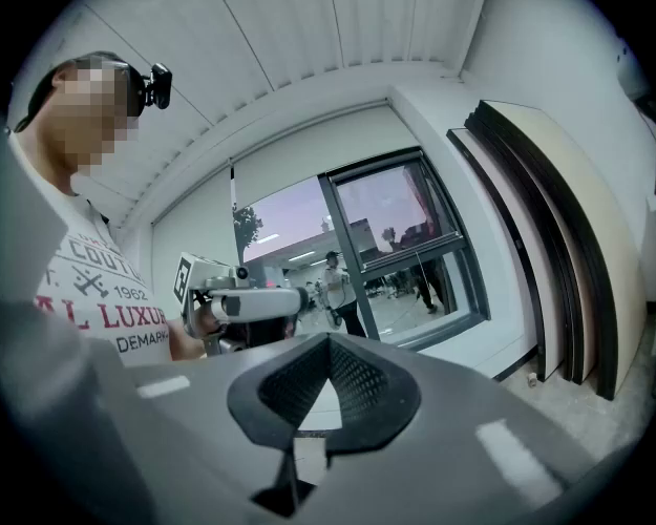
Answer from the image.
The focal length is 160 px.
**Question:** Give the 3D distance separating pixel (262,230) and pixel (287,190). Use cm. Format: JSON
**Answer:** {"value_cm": 40.6}

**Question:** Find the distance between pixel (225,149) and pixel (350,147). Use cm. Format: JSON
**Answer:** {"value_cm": 120.9}

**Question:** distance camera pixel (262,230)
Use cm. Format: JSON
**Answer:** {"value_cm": 132.7}

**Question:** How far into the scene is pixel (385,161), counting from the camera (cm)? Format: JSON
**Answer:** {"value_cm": 109.6}

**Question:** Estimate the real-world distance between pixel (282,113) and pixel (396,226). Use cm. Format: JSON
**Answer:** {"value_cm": 140.0}

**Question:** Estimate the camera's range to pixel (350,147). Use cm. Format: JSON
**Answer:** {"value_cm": 111.6}

